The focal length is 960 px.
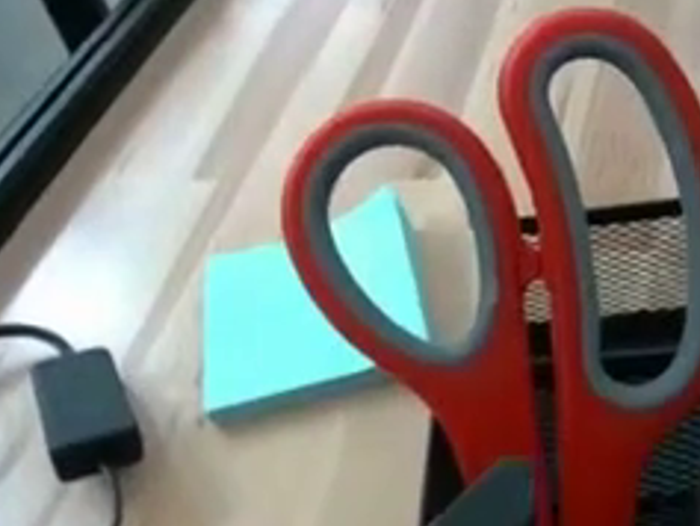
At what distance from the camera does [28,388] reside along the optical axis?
37.1cm

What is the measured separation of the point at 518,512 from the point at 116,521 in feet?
0.808

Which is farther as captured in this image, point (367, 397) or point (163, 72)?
point (163, 72)

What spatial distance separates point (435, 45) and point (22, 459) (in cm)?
27.4

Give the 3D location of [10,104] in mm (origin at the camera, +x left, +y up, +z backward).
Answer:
(793, 372, -2548)

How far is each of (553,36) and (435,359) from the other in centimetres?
5.7

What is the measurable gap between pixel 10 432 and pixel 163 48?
270mm

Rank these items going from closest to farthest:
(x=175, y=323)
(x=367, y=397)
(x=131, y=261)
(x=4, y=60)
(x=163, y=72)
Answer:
(x=367, y=397)
(x=175, y=323)
(x=131, y=261)
(x=163, y=72)
(x=4, y=60)

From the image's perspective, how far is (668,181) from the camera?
36.2 cm

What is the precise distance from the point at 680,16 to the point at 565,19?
1.074ft

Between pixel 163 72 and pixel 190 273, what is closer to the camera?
pixel 190 273

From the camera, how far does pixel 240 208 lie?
1.398 feet

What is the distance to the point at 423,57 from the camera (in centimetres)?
48.3

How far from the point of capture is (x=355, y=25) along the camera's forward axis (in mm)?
527

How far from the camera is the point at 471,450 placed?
0.496 ft

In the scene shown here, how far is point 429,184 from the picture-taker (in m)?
0.403

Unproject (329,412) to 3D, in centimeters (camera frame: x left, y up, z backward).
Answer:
(0.6, -5.0, -32.3)

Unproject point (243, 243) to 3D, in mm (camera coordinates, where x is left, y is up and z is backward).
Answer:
(41, 7, -407)

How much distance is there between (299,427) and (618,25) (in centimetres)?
19.9

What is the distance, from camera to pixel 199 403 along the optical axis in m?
0.343

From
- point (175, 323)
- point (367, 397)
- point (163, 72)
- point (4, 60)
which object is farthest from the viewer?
point (4, 60)

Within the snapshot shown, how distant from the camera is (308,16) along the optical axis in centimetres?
54.7

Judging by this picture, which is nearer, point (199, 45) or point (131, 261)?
point (131, 261)
